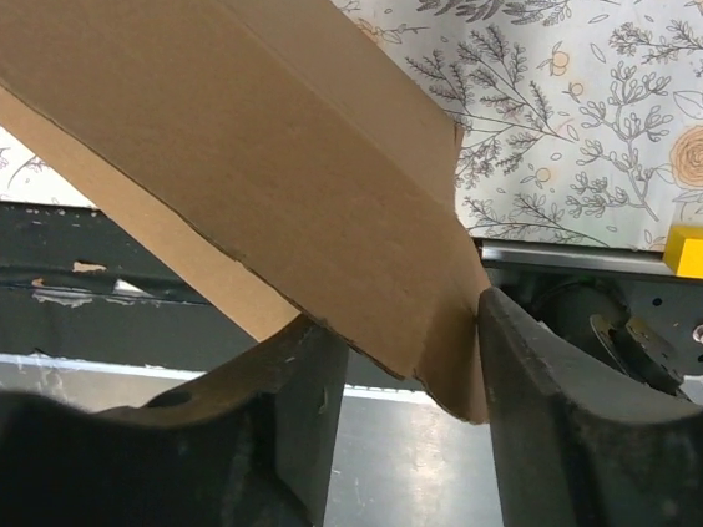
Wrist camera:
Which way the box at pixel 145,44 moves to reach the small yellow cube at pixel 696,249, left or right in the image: right.
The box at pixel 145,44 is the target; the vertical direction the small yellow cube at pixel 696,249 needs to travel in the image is up.
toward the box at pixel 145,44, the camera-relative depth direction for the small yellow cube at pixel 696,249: closer
